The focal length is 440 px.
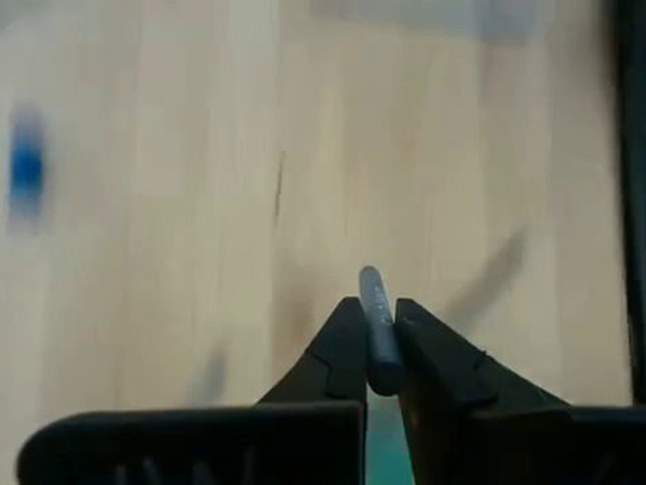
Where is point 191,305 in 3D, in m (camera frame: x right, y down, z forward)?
(-0.082, 0.039, 0.277)

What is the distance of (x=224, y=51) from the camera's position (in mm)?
296

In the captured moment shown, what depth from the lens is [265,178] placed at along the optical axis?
0.287 m

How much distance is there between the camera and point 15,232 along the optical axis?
281 millimetres

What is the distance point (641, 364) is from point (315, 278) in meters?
0.222

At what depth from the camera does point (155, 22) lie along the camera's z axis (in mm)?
298

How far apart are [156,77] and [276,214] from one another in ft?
0.401

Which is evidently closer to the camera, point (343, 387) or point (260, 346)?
point (343, 387)

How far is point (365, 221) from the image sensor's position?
0.284 meters

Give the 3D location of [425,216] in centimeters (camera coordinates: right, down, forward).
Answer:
(6.8, -1.7, 28.5)

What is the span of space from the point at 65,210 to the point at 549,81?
13.22 inches

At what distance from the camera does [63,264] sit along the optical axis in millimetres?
279

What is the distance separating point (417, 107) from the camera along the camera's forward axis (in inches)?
11.57

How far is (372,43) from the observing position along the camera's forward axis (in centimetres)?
29.8

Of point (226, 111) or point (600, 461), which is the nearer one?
point (600, 461)

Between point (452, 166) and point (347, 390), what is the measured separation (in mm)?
253

